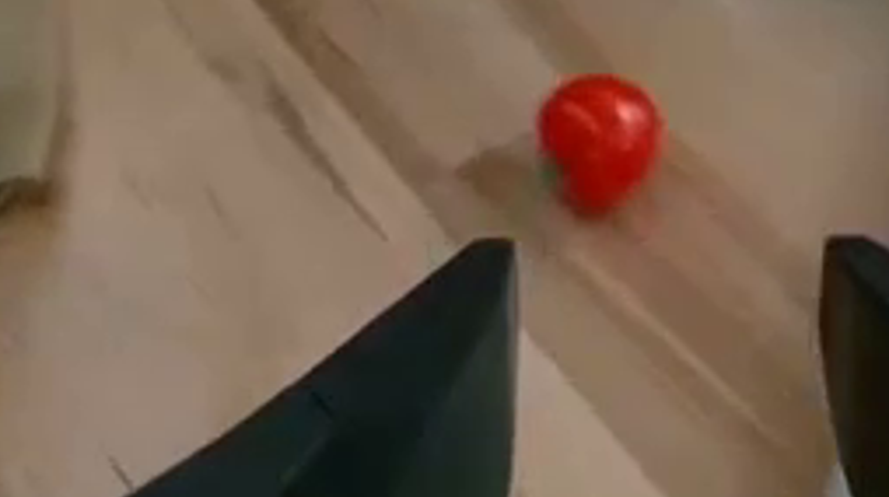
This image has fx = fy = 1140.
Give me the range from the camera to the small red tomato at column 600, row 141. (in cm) about 22.0 centimeters
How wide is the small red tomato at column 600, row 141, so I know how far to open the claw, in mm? about 24 millimeters
